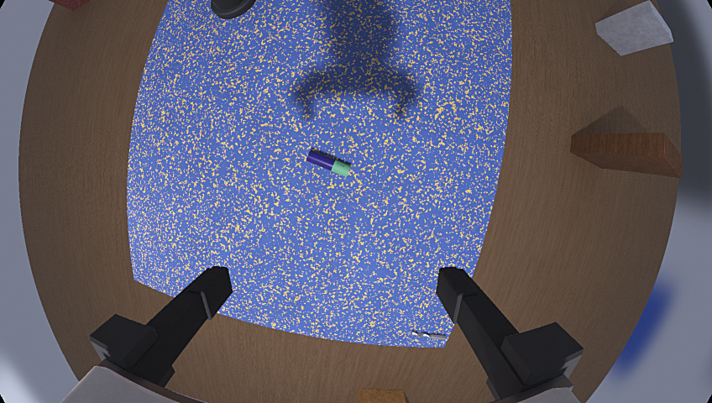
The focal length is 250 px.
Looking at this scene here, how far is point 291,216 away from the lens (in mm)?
391

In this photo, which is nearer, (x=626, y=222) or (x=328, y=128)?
(x=328, y=128)

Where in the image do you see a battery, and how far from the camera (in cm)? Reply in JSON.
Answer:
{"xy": [328, 163], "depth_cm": 36.1}

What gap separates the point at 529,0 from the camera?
3.475 feet

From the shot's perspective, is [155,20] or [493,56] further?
[155,20]

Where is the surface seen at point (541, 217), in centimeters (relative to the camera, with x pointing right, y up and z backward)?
(119.1, -10.5, -130.6)

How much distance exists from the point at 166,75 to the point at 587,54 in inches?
97.27

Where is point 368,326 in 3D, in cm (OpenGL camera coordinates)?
(2.3, -23.1, -42.8)

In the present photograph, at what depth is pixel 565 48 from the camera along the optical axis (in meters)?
1.118

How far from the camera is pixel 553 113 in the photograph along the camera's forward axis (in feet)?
3.935

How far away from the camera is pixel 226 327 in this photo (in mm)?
1367

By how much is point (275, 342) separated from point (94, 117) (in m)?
2.165

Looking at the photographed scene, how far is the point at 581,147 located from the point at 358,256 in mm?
1671

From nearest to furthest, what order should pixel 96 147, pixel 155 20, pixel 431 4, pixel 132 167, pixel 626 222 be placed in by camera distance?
pixel 431 4 < pixel 132 167 < pixel 155 20 < pixel 96 147 < pixel 626 222

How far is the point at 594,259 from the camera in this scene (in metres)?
1.390

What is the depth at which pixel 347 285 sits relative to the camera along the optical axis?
41.3cm

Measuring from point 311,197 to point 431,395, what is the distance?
2031 millimetres

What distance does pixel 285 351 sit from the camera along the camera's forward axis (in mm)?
1403
